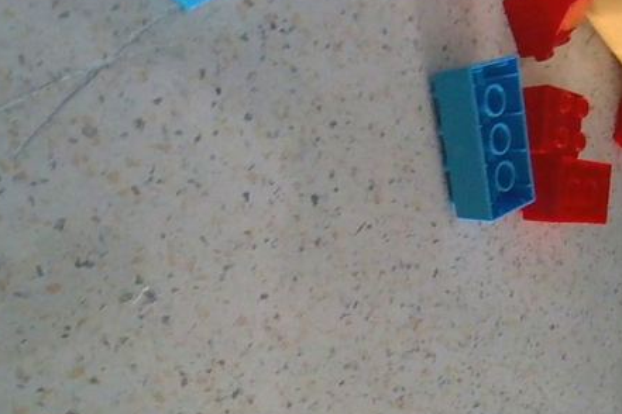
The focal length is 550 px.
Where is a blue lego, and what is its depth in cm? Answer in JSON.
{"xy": [478, 100], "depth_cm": 22.0}
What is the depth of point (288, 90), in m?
0.190
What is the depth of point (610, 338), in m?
0.351
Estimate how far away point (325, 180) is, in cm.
20.4
